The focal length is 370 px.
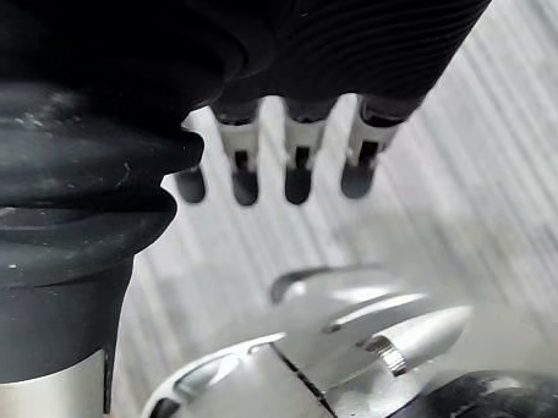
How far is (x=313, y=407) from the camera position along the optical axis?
0.151m

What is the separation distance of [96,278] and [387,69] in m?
0.079

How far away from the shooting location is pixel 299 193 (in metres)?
0.210

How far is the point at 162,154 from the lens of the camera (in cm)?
6.8

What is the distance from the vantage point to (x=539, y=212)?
0.521 metres

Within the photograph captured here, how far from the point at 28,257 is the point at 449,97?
23.41 inches

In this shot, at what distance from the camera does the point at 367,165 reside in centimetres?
18.7

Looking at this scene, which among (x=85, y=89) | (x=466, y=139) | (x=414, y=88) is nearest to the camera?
(x=85, y=89)

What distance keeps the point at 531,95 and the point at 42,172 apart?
63.2 centimetres

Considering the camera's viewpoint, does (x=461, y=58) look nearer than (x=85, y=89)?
No

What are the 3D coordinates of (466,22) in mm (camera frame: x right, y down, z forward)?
(46, -46, 100)

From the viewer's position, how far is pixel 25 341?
2.63 inches

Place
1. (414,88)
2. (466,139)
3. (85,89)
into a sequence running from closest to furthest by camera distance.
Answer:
(85,89), (414,88), (466,139)

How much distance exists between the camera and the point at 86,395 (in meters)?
0.079

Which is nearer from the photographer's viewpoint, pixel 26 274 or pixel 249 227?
pixel 26 274

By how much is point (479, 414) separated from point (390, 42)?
133mm

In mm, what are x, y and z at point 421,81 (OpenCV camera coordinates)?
(39, -35, 110)

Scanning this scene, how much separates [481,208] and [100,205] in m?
0.557

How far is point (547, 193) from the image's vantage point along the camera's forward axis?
20.59 inches

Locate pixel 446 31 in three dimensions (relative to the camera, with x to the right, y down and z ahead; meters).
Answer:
(0.036, -0.038, 0.087)

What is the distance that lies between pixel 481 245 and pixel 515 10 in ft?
1.079

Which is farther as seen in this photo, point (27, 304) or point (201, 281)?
point (201, 281)

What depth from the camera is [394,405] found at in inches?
5.40
